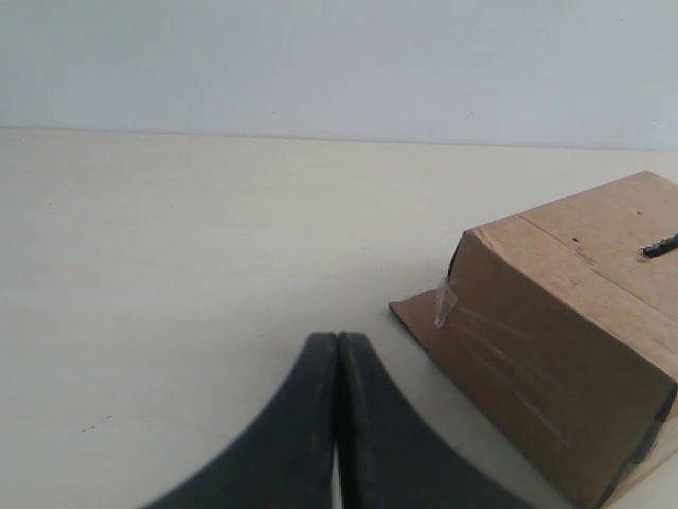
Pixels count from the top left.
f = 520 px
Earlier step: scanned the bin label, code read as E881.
**how far is it the spot at (x=480, y=129) to the box @ (x=561, y=339)
Report lengths in millimeters. Roughly is fine. Return JSON.**
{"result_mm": 463}

**I'd like the distance from the camera to the spot at (x=609, y=448). Report lengths in millimeters. Roughly is fine. Return JSON.**
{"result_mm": 256}

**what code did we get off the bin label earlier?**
The bin label code was E881.

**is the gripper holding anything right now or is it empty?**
It looks empty, with nothing held at the dark fingertips.

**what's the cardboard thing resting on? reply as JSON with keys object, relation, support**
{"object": "cardboard box", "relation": "on", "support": "pale flat surface"}

**Measure the spot at (x=456, y=16) to the spot at (x=199, y=352), straight line. Report lengths in millimeters. Roughly is fine. Return JSON.**
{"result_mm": 463}

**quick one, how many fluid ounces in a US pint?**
There are 16 US fluid ounces in a US pint.

**How much farther from the camera is the spot at (x=29, y=409) than the box @ (x=561, y=339), in millimeters? Roughly is fine. Return JSON.**
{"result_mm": 47}

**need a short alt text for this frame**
A brown cardboard box sits at the right of a pale, mostly bare surface, with dark gripper fingers at the bottom.

